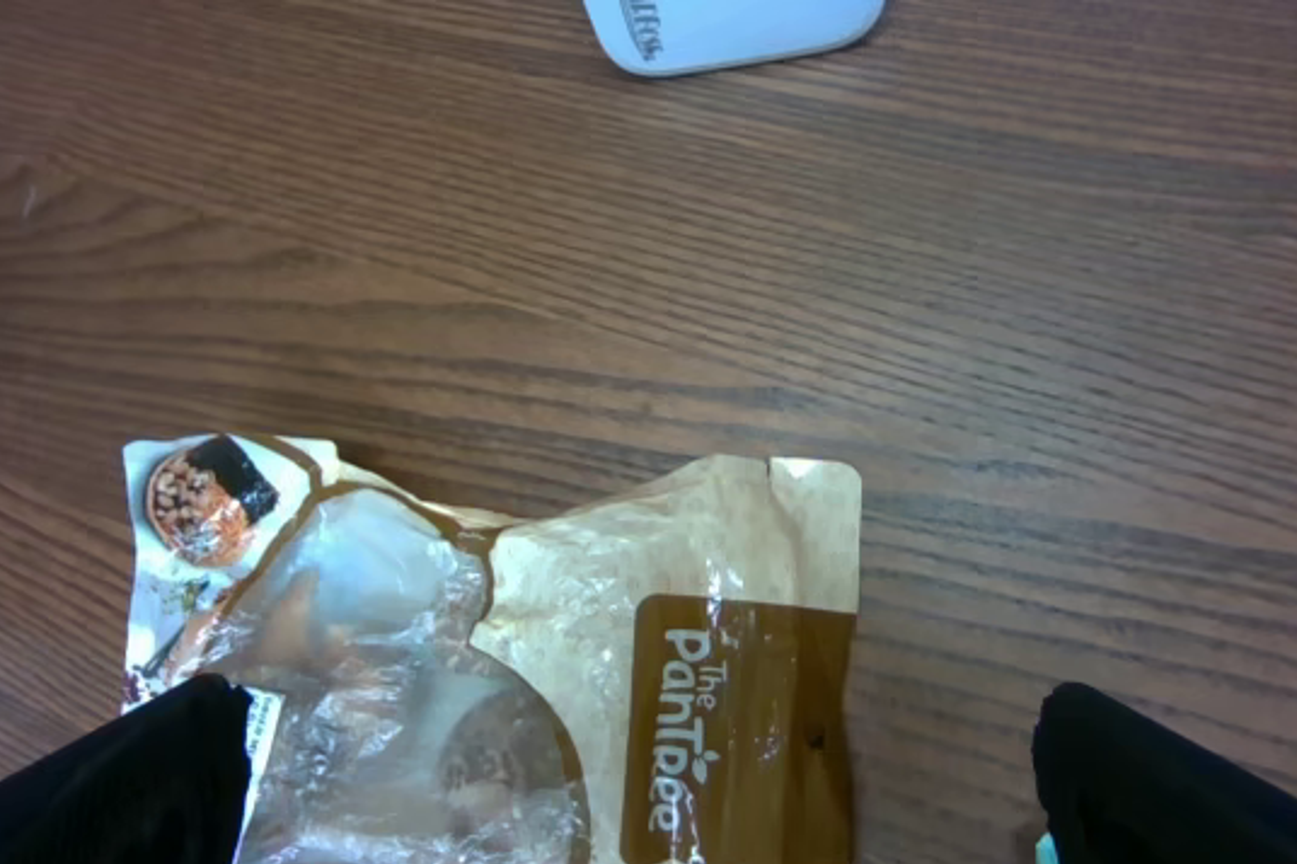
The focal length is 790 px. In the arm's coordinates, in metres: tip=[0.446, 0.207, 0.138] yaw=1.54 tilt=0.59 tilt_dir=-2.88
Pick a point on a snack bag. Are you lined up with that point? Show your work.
Snack bag: at (618, 654)
Going straight down, the gripper lands at: (748, 621)
Gap right in the image: about -0.034 m
Gap up in the image: about -0.008 m
Image right, in the arm's axes = (cos(yaw), sin(yaw)) = (cos(1.54), sin(1.54)) = (0.031, 1.000)
Image up, in the arm's axes = (-sin(yaw), cos(yaw)) = (-1.000, 0.031)
Move = gap right * image right + gap up * image up = -0.034 * (0.031, 1.000) + (-0.008) * (-1.000, 0.031) = (0.007, -0.034) m
Goal = tip + move = (0.446, 0.207) + (0.007, -0.034) = (0.453, 0.173) m
Distance to move = sqrt(0.007^2 + (-0.034)^2) = 0.035 m
Lined up (within 0.02 m)? 0.035 >= 0.02, so no
